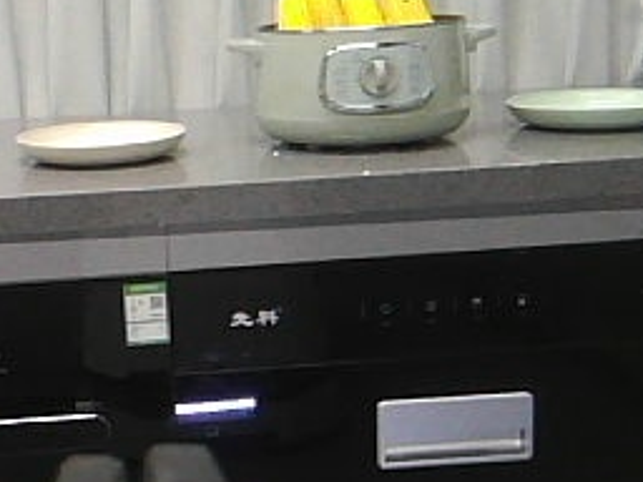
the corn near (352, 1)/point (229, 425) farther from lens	corn near (352, 1)
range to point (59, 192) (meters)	1.20
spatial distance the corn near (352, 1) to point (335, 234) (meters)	0.37
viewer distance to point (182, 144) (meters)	1.47
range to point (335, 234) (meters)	1.26
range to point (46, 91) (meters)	1.78
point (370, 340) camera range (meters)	1.29
